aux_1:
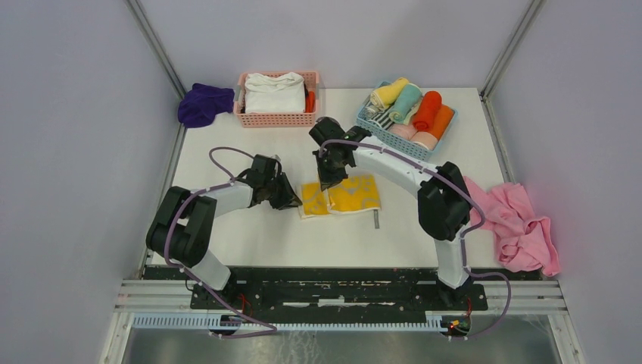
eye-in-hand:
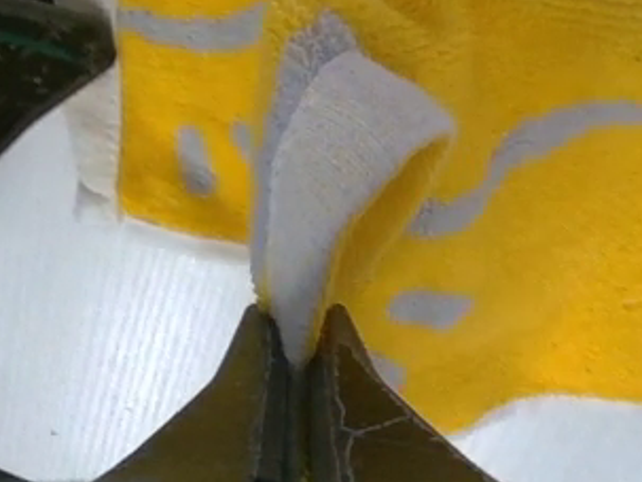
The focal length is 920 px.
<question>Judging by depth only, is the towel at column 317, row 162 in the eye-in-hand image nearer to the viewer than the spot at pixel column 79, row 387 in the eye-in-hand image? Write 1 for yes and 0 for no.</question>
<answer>1</answer>
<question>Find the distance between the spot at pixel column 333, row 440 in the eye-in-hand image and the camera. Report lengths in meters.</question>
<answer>Approximately 0.090 m.</answer>
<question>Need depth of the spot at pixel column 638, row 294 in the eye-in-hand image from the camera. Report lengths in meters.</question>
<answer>Approximately 0.221 m.</answer>
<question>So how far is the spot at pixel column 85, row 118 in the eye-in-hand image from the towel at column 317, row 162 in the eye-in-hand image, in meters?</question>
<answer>Approximately 0.122 m.</answer>
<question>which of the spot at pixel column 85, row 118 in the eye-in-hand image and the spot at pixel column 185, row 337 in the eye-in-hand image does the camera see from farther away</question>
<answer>The spot at pixel column 185, row 337 in the eye-in-hand image.</answer>
